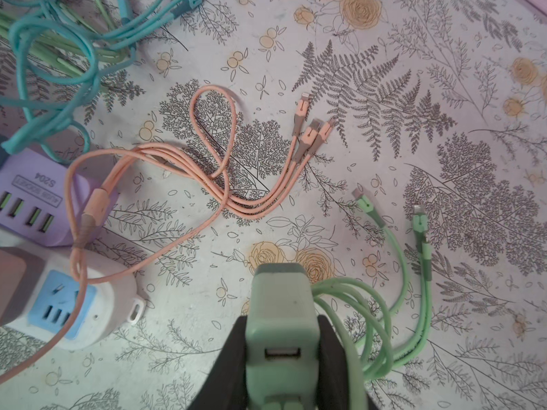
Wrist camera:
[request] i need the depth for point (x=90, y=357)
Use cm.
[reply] approx. 18.5 cm
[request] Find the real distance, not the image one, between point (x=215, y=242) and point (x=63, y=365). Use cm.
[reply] approx. 14.1 cm
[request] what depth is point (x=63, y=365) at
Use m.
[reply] approx. 0.184 m
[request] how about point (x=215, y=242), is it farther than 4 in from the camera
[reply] yes
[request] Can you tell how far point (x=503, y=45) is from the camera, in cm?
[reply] approx. 22.1 cm
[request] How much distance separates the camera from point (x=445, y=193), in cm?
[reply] approx. 20.6 cm
